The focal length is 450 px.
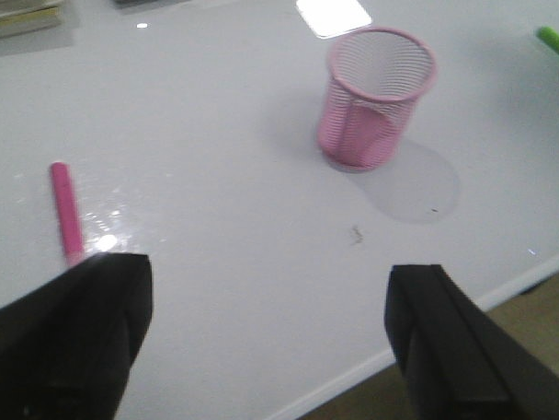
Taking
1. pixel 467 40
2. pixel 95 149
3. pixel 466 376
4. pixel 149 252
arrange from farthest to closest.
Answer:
pixel 467 40 > pixel 95 149 > pixel 149 252 > pixel 466 376

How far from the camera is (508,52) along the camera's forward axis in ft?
1.716

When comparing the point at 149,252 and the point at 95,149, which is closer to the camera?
the point at 149,252

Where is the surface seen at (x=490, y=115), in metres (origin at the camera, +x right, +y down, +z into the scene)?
(0.221, -0.099, 0.471)

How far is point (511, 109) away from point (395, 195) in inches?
7.00

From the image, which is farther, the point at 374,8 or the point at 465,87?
the point at 374,8

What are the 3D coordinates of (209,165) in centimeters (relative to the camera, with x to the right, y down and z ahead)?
(-6.7, -4.2, 42.6)

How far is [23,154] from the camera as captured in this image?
1.392ft

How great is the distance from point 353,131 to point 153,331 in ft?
0.745

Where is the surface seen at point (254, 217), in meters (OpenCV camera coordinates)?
(-0.022, 0.007, 0.400)

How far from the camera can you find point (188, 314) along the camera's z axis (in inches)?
13.98

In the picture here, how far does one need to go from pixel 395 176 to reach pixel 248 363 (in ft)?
0.706

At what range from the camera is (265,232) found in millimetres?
393

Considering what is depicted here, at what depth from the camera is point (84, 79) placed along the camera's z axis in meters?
0.475

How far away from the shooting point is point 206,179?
41.8 centimetres

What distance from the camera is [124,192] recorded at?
1.340ft

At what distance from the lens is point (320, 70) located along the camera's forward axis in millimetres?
496

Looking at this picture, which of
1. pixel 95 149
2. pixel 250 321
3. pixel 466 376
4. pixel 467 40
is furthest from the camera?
pixel 467 40

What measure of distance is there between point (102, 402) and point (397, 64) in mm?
377

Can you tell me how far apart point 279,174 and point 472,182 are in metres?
0.181

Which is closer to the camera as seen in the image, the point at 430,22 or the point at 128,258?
the point at 128,258

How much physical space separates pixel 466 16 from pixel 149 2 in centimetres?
39.3

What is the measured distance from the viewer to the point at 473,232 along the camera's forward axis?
0.401 meters
